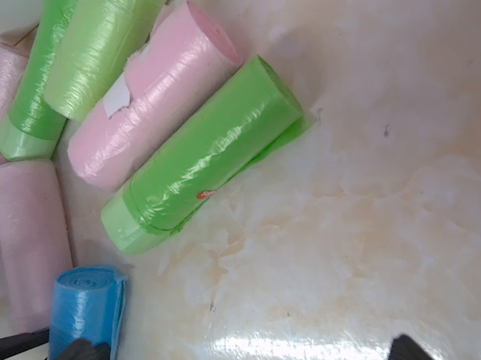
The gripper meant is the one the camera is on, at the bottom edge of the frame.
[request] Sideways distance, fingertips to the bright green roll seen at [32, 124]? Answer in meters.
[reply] Estimate: 0.172 m left.
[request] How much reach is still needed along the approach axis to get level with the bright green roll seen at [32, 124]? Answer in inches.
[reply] 8.0 in forward.
